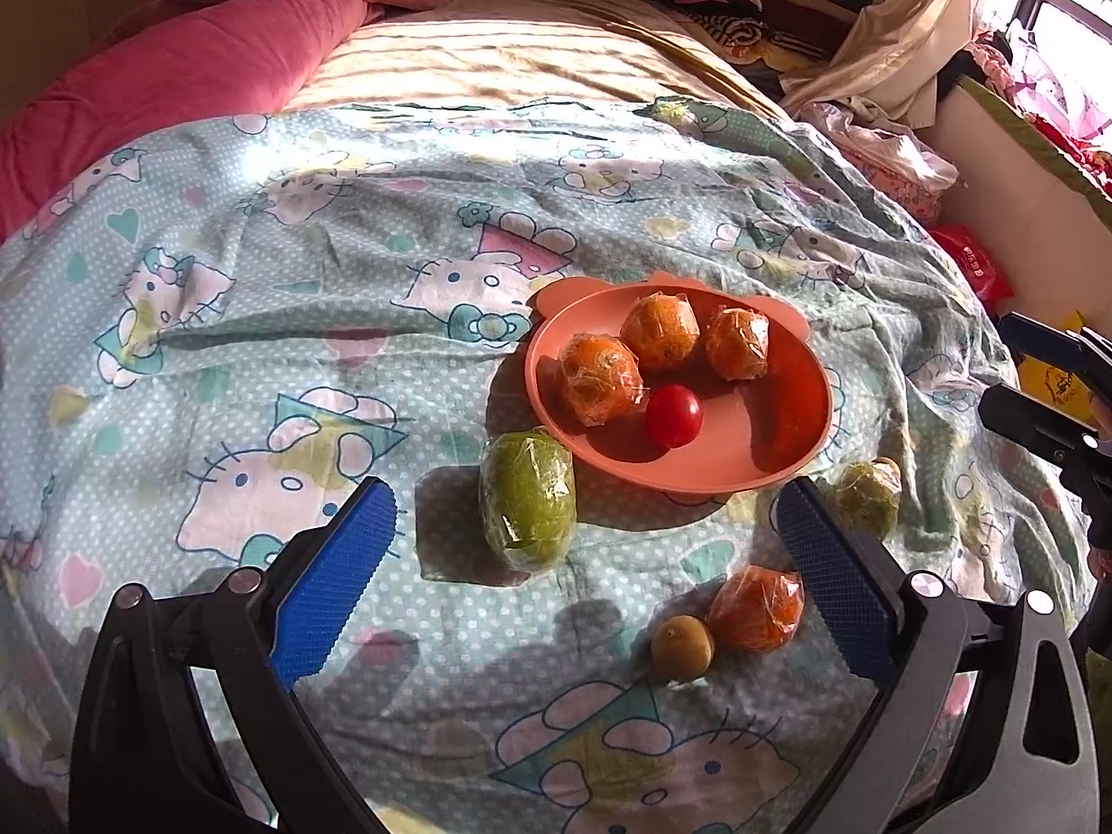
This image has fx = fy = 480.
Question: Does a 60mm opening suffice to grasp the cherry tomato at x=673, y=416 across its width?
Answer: Yep.

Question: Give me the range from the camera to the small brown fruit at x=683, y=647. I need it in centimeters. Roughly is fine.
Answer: About 15cm.

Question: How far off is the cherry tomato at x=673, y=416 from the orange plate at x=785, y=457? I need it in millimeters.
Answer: About 60mm.

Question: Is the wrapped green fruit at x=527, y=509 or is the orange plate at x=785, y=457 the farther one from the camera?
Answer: The orange plate.

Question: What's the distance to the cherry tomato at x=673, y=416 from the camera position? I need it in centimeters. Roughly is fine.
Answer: About 21cm.

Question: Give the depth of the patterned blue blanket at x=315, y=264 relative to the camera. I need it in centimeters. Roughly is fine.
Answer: About 25cm.

